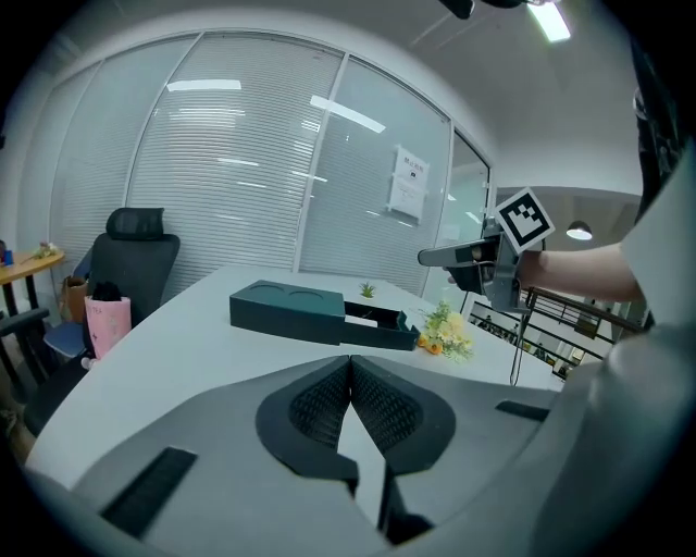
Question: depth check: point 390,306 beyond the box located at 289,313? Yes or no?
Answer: yes

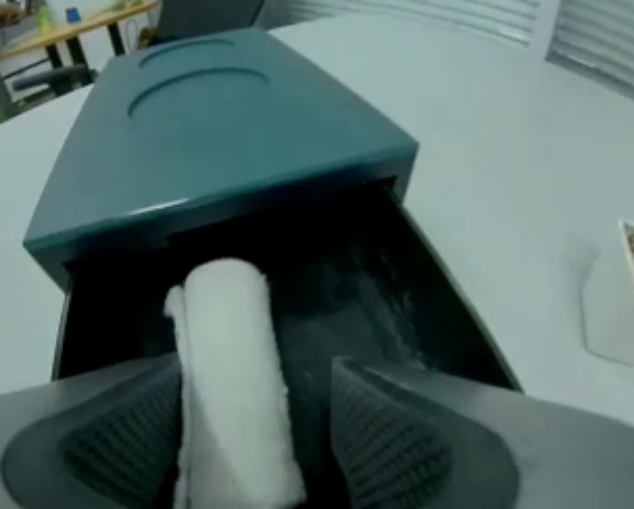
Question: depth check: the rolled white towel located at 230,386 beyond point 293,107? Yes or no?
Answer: no

